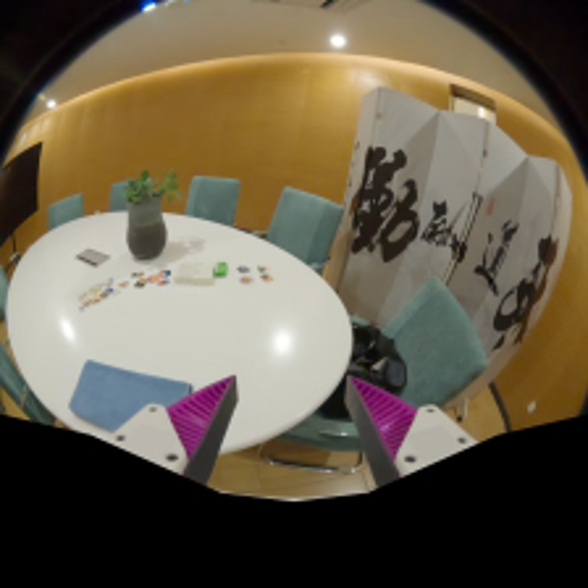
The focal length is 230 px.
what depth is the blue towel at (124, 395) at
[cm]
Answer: roughly 38.8 centimeters
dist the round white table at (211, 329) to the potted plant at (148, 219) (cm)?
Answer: roughly 57.4 centimeters
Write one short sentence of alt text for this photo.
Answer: A wide-angle view past two gripper fingers shows a white table with a plant on it, teal chairs around it and a folding screen with large black calligraphy.
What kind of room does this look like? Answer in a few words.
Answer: A meeting room
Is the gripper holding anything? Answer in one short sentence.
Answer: No, its jaws are open and empty.
